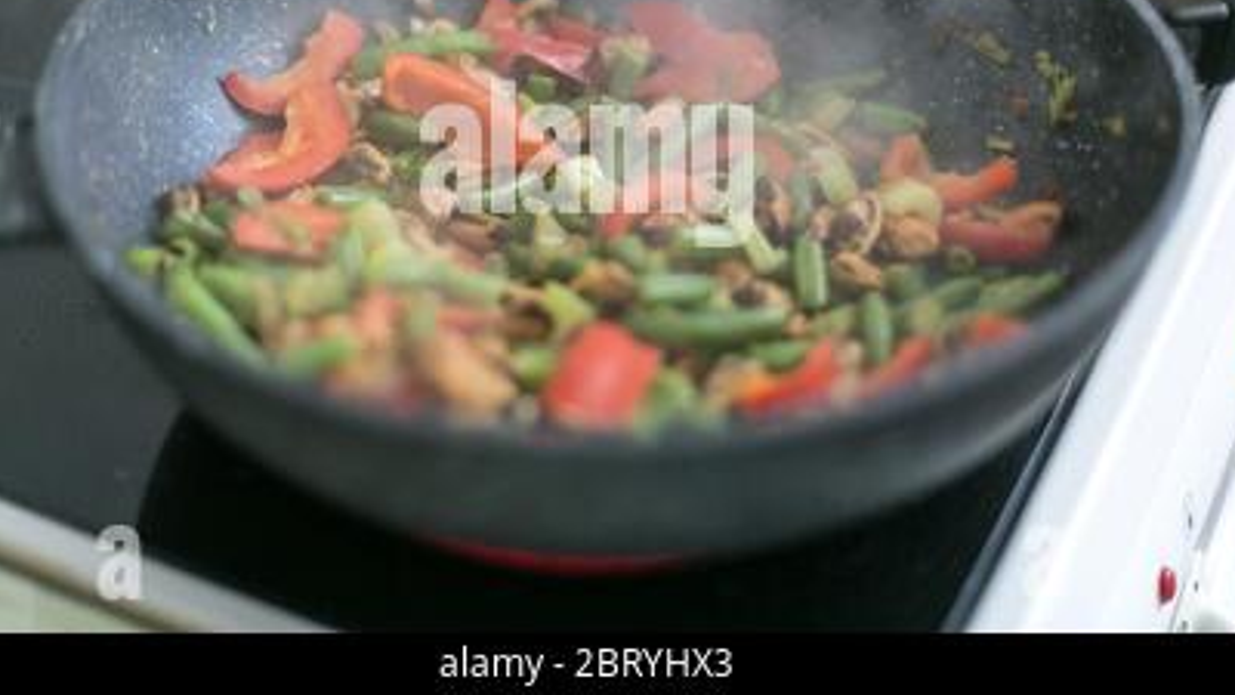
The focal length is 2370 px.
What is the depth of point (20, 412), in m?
0.63
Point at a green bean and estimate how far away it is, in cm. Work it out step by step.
Location: (708, 328)
Opposite edges: (631, 328), (785, 322)
Size in pixels = sqrt((785 - 631)**2 + (328 - 322)**2) = 154 px
Real size ~ 3.9 cm
Depth = focal length * real size / size in pixels = 2370 * 3.9 / 154 = 60.0 cm
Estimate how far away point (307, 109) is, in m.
0.70
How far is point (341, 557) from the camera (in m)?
0.59
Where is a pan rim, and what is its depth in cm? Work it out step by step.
Location: (619, 443)
Opposite edges: (44, 174), (1174, 211)
Size in pixels = sqrt((1174 - 44)**2 + (211 - 174)**2) = 1131 px
Real size ~ 24.9 cm
Depth = focal length * real size / size in pixels = 2370 * 24.9 / 1131 = 52.2 cm
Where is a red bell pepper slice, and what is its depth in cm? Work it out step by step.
Location: (458, 91)
Opposite edges: (384, 66), (548, 146)
Size in pixels = sqrt((548 - 384)**2 + (146 - 66)**2) = 182 px
Real size ~ 5.4 cm
Depth = focal length * real size / size in pixels = 2370 * 5.4 / 182 = 70.3 cm
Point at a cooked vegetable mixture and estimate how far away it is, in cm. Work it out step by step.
Location: (594, 282)
Opposite edges: (168, 208), (1048, 254)
Size in pixels = sqrt((1048 - 168)**2 + (254 - 208)**2) = 881 px
Real size ~ 23.8 cm
Depth = focal length * real size / size in pixels = 2370 * 23.8 / 881 = 64.0 cm
